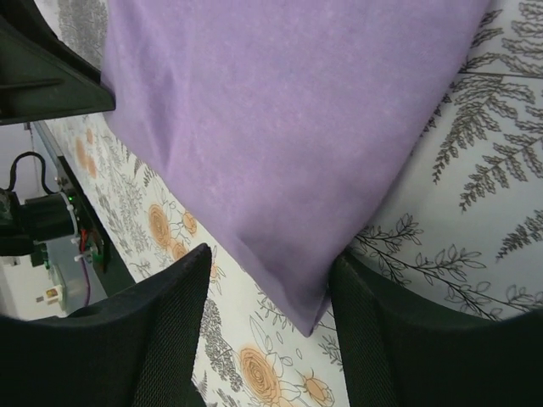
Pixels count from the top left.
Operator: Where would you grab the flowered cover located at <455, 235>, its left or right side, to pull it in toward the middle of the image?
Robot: left
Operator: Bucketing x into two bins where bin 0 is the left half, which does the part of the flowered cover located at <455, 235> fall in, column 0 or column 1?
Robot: column 1
